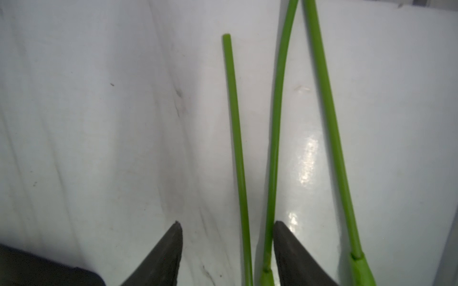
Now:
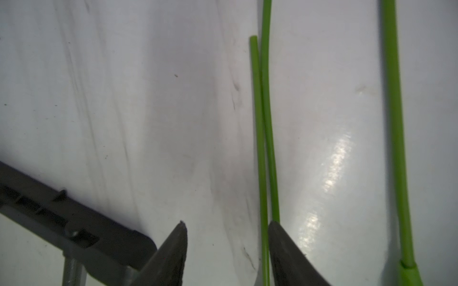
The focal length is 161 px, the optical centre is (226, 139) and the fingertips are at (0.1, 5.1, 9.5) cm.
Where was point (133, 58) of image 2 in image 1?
[60, 68]
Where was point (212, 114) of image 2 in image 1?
[156, 123]
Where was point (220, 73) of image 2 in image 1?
[160, 79]
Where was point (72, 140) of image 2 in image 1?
out of view
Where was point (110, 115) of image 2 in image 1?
[37, 134]
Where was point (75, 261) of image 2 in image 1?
out of view
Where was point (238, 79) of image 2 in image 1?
[180, 85]
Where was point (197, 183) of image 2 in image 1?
[146, 201]
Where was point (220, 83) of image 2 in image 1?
[161, 90]
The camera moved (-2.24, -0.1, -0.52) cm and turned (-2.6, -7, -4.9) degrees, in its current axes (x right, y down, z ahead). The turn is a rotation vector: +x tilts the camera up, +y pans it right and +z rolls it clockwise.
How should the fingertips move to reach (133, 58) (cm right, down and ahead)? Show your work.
Same point in image 1: (60, 68)
Lens distortion: small
With the camera's turn undone = (60, 68) rotated by (2.6, 7, 4.9) degrees = (99, 55)
Parallax in x = 99 - 133 = -34 px
Pixels from centre = 99 - 226 = -127 px
Depth = (focal length × move right - pixels from centre × move ahead) / parallax = (161 × (-2.24) - (-127) × (-0.52)) / (-34) = (-360.64 - 66.04) / (-34) = -426.68 / (-34) = 12.5 cm
Right of the camera ≈ -7.2 cm
Down from the camera ≈ -5.9 cm
From the fingertips = (right, down, depth) - fingertips = (-7.2, -5.9, 12.5) - (0.1, 5.1, 9.5) = (-7.3, -11.0, 3.0) cm
Between the fingers? no
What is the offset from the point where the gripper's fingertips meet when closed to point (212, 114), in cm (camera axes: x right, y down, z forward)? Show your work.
Same point in image 1: (156, 123)
Lens distortion: small
With the camera's turn undone = (156, 123) rotated by (2.6, 7, 4.9) degrees = (180, 112)
Parallax in x = 180 - 212 = -32 px
Pixels from centre = 180 - 226 = -46 px
Depth = (focal length × move right - pixels from centre × move ahead) / parallax = (161 × (-2.24) - (-46) × (-0.52)) / (-32) = (-360.64 - 23.92) / (-32) = -384.56 / (-32) = 12.0 cm
Right of the camera = (x - centre x) × depth / focal length = (212 - 226) × 12.0 / 161 = -1.0 cm
Down from the camera = (y - centre y) × depth / focal length = (114 - 139) × 12.0 / 161 = -1.9 cm
From the fingertips = (right, down, depth) - fingertips = (-1.0, -1.9, 12.0) - (0.1, 5.1, 9.5) = (-1.1, -7.0, 2.5) cm
Between the fingers? no
